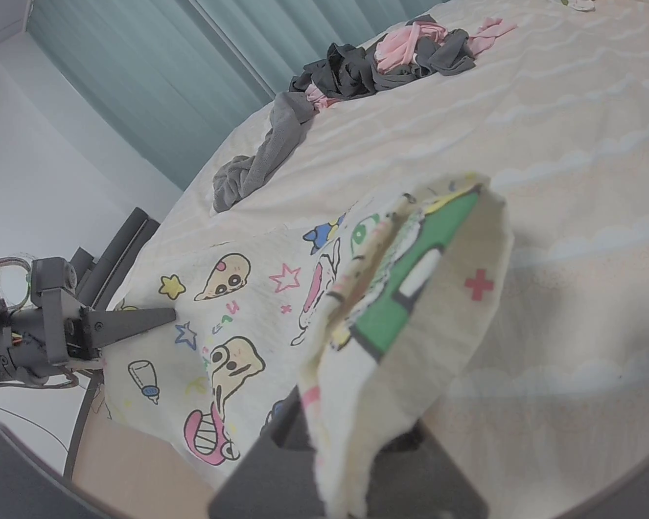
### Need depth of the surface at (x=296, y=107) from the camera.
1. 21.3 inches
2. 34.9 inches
1. 21.3 inches

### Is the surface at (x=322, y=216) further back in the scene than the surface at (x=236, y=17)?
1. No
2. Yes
1. No

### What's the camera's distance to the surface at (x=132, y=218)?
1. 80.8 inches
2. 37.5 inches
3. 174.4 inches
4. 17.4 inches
1. 80.8 inches

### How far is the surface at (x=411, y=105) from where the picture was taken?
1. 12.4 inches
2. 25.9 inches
1. 12.4 inches

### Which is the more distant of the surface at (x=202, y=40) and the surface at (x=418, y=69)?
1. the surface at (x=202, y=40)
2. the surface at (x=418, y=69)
1. the surface at (x=202, y=40)

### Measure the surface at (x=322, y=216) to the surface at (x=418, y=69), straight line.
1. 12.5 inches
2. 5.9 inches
1. 12.5 inches

